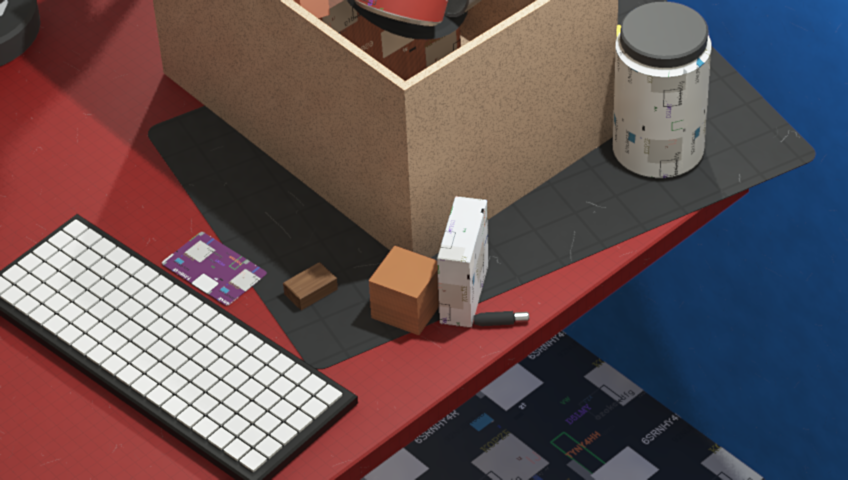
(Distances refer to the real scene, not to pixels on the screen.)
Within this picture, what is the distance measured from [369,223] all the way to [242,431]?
270mm

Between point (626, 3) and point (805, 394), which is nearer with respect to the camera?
point (626, 3)

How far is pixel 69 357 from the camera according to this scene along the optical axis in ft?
6.934

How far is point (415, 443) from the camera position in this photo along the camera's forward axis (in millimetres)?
3143

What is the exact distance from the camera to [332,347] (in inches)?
83.71

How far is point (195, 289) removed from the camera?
218.4cm

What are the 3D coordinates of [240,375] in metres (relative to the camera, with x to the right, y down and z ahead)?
(-0.161, 0.119, 2.085)

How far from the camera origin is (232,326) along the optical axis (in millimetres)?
2127

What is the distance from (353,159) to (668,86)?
29.6cm

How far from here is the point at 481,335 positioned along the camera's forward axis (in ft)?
6.995

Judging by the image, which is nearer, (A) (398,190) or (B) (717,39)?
(A) (398,190)

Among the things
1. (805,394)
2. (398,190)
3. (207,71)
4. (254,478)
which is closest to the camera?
(254,478)

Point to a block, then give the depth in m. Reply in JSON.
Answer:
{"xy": [310, 286], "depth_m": 2.157}

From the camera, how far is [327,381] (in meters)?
2.081

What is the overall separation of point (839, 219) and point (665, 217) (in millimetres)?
512

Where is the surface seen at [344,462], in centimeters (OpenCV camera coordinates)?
(-6.8, 19.0, 203.4)

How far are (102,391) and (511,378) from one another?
3.902 feet

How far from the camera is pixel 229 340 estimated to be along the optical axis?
2.119 meters
